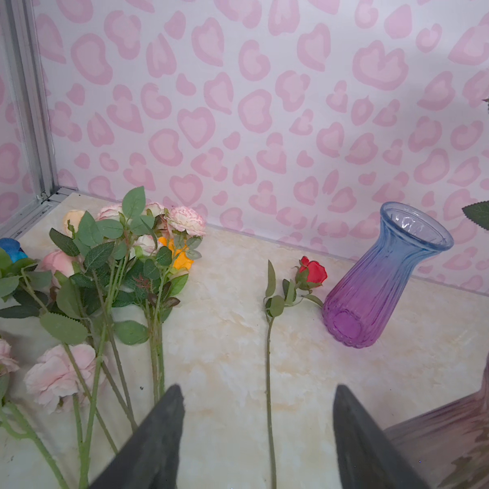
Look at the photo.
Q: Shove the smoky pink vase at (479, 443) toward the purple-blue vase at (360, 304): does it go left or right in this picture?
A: Left
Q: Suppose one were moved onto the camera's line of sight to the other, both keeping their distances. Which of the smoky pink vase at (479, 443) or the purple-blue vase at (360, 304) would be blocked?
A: The purple-blue vase
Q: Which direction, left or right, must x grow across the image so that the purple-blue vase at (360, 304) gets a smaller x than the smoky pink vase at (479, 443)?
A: Right
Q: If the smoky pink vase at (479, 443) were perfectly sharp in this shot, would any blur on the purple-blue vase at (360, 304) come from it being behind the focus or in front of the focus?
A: Behind the focus
